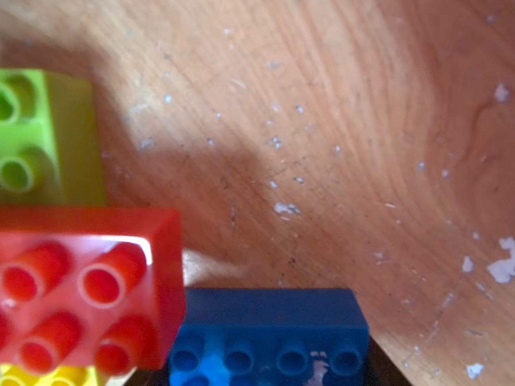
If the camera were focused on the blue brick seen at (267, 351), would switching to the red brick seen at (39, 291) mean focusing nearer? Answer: Yes
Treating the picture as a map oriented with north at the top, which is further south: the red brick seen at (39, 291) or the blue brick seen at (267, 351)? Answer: The blue brick
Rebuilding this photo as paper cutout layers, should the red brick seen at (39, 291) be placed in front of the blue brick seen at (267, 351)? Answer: Yes
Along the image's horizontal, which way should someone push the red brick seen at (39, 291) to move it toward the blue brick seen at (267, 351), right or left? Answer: Right
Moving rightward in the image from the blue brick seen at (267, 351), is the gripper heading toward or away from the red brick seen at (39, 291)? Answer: Away from
